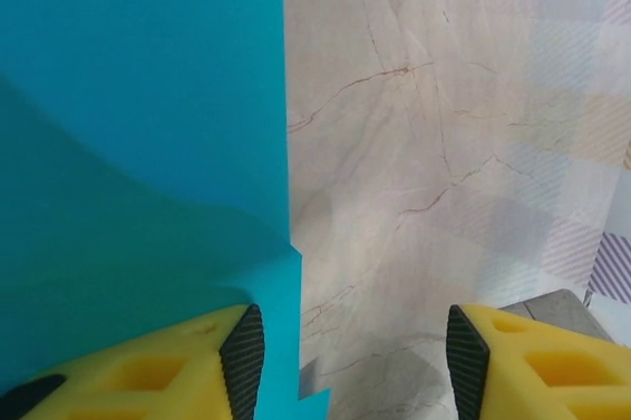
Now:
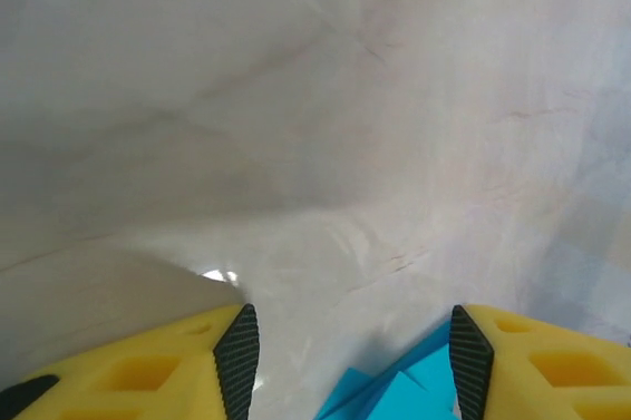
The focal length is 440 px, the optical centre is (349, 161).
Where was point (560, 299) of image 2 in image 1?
[499, 96]
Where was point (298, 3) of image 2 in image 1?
out of view
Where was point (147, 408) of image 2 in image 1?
on the gripper
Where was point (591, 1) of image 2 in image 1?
out of view
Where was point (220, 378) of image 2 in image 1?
on the gripper
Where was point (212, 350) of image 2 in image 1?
on the gripper
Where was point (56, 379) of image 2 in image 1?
on the gripper
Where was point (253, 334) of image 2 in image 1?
on the gripper
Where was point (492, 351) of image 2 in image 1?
on the gripper
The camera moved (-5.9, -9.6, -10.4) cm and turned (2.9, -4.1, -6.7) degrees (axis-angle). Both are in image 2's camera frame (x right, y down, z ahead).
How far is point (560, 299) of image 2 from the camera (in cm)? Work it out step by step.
Same point in image 1: (499, 96)
Lens distortion: small
Corrected for the turn = (499, 96) rotated by (-2.9, 4.1, 6.7) degrees = (540, 137)
Parallax in y = 137 - 299 = -162 px
Pixels from centre = 137 - 161 = -24 px
Depth = (focal length * move down - pixels from centre * move ahead) / parallax = (440 * (-9.6) - (-24) * (-10.4)) / (-162) = (-4224 - 249.6) / (-162) = -4473.6 / (-162) = 27.6 cm
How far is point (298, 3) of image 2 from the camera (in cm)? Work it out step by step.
Same point in image 1: out of view, so can't triangulate
Depth by eye: about 8.0 cm
